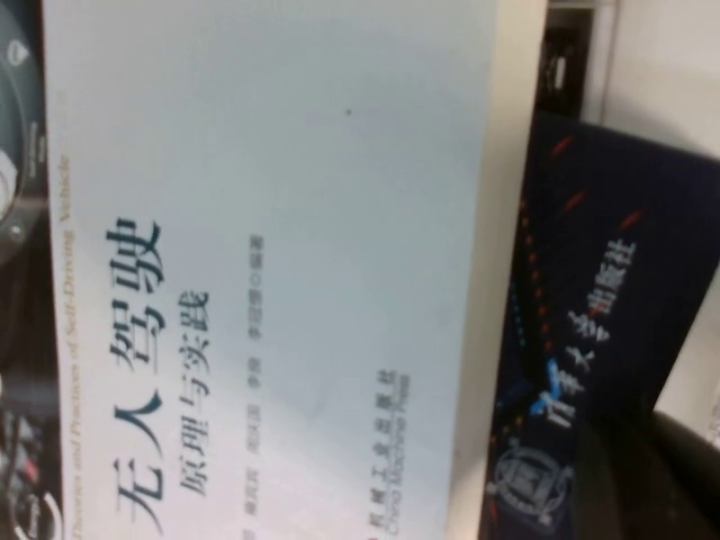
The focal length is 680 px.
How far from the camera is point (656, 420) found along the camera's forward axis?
0.370 feet

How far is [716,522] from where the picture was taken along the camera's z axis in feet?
0.285

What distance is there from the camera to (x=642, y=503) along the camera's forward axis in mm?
86

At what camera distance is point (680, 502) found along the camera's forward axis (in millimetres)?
87

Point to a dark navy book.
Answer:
(597, 339)

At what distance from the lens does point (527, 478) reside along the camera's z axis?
0.124 meters

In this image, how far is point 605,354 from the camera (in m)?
0.113

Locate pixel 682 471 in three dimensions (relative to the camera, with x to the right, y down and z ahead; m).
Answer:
(0.045, 0.026, 0.096)

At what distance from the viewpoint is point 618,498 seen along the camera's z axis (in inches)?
3.56

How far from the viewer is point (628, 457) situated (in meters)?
0.099
